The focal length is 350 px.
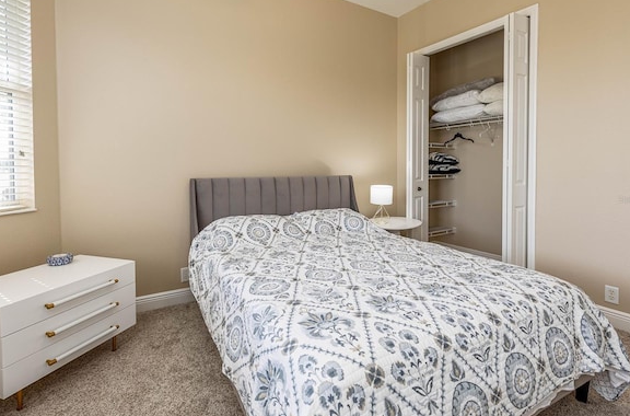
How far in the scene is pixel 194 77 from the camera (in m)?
2.93

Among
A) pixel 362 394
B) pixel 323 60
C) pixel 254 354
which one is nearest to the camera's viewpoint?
pixel 362 394

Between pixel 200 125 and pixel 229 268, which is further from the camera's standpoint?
pixel 200 125

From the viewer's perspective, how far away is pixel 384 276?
1.84 metres

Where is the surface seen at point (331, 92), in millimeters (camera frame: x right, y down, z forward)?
(181, -1251, 3726)

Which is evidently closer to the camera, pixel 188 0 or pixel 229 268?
pixel 229 268

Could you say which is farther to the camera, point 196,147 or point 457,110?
point 457,110

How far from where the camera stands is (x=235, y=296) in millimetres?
1686

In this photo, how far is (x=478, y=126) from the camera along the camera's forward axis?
412cm

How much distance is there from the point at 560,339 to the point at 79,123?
3.20m

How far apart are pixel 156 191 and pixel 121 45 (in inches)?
45.4

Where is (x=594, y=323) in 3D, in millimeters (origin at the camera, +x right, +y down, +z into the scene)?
(1307, 538, 1670)

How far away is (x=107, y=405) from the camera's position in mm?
1740

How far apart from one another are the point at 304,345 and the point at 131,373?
1.43 meters

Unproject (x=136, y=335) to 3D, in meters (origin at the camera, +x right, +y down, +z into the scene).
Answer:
(-1.27, 0.90, 2.45)

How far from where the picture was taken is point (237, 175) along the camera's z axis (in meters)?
3.20

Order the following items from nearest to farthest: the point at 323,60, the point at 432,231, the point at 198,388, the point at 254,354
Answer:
1. the point at 254,354
2. the point at 198,388
3. the point at 323,60
4. the point at 432,231

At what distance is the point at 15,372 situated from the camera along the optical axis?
1.61 metres

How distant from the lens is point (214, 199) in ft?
9.77

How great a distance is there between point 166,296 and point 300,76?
8.00 feet

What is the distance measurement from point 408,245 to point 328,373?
161 centimetres

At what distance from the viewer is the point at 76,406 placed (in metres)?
1.73

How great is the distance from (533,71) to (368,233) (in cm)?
190
